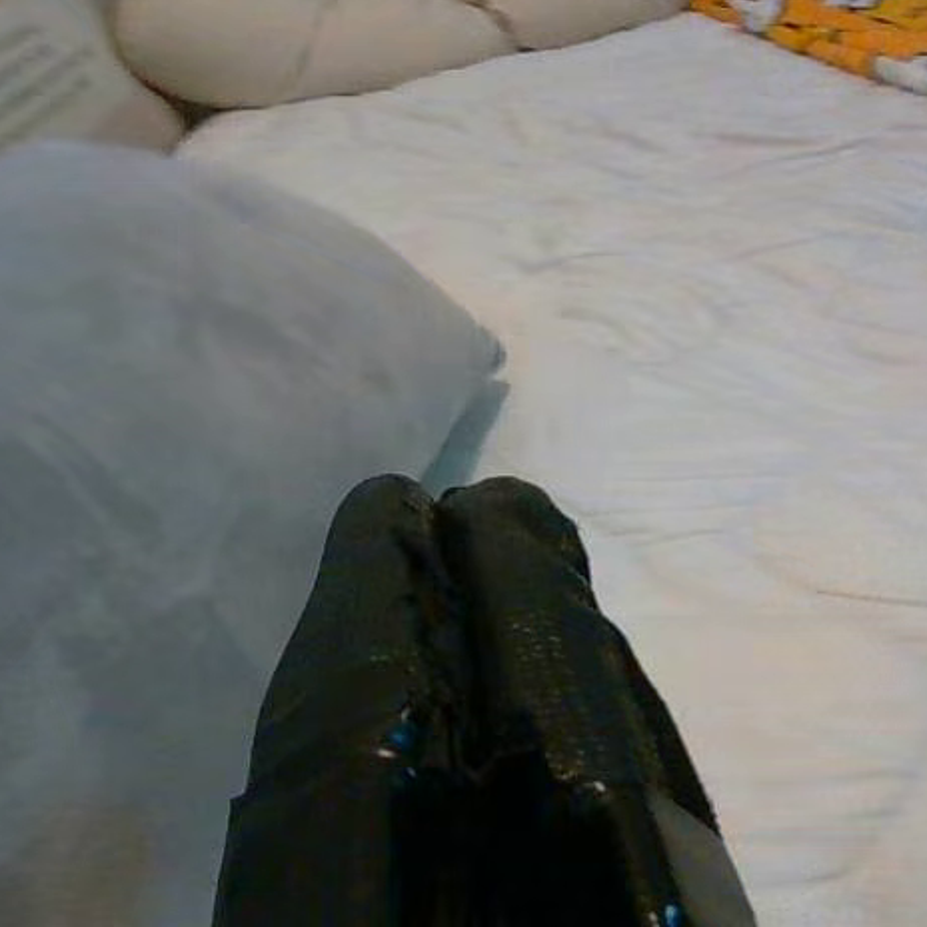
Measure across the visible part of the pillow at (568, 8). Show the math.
True span ≈ 25.0 cm
Opposite edges: (484, 8), (682, 8)
Span in the image = 682 - 484 = 198 px
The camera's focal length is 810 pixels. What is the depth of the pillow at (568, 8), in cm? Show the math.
Depth = focal length · true span / span in the image = 810 · 25.0 / 198 = 102.3 cm
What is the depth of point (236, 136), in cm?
96.8
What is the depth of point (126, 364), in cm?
22.0
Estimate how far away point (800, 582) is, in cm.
29.5
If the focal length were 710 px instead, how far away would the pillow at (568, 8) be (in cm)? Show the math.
Depth = focal length · true span / span in the image = 710 · 25.0 / 198 = 89.6 cm
